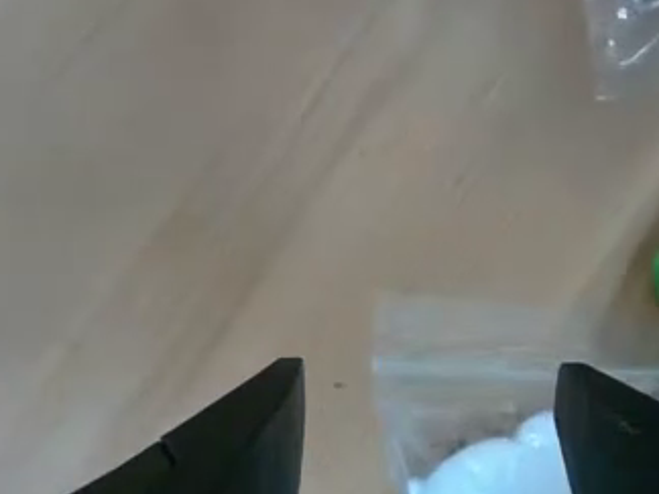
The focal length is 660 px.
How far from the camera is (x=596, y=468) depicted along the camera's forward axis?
85 mm

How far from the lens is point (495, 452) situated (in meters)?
0.132

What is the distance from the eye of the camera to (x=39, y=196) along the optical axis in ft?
0.422

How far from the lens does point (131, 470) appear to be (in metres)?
0.069

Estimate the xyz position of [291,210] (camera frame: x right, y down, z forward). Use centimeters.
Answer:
(-0.8, -0.7, 13.8)

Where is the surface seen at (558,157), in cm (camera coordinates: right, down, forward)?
(5.2, -2.0, 14.7)

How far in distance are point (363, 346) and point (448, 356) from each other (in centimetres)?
2.0

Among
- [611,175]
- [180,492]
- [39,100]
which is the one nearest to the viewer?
[180,492]

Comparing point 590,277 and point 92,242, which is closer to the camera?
point 92,242

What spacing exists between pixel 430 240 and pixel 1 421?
3.71 inches

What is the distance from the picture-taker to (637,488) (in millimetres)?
75

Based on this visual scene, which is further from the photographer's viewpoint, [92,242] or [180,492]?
[92,242]

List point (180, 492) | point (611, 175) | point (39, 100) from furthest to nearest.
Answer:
point (611, 175)
point (39, 100)
point (180, 492)

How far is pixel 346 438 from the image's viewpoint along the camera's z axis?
14.4 cm

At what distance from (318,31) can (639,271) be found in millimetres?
93

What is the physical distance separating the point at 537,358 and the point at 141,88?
0.104 metres

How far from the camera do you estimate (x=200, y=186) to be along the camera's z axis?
0.439ft

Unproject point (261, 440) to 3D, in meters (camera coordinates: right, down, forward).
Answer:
(-0.008, 0.023, 0.077)

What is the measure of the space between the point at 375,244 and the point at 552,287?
44 millimetres

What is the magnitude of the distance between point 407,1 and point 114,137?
65 mm

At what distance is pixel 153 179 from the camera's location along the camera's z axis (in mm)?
132

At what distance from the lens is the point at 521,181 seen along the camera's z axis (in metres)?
0.146
